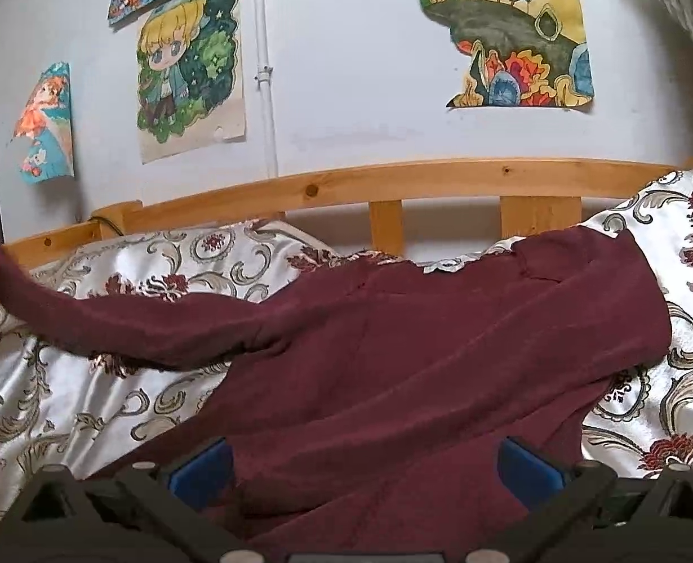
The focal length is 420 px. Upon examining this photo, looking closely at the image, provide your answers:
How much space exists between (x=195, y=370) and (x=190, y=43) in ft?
2.13

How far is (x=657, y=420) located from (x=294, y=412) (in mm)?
272

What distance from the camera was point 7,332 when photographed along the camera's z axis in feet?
1.32

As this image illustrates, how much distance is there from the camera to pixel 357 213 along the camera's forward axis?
24.97 inches

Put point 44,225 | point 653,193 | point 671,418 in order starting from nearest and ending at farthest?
point 671,418 → point 653,193 → point 44,225

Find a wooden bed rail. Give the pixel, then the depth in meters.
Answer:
(417, 179), 0.581 meters

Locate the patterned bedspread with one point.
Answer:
(51, 399)

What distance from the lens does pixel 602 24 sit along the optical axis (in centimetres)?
48.9

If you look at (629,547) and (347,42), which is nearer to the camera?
(629,547)

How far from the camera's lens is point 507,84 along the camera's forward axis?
1.872ft

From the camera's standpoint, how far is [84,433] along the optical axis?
0.32 m

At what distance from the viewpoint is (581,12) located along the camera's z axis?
0.49 meters

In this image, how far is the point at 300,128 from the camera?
2.247 feet

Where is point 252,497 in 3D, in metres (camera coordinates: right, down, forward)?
(-0.056, 0.122, 0.213)

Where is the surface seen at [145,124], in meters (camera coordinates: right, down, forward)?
(-0.416, -0.340, 0.762)

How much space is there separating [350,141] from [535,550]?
2.211ft

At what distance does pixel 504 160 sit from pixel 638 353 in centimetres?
36.1

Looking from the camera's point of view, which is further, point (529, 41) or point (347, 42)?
point (347, 42)

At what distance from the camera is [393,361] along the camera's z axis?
1.144 ft
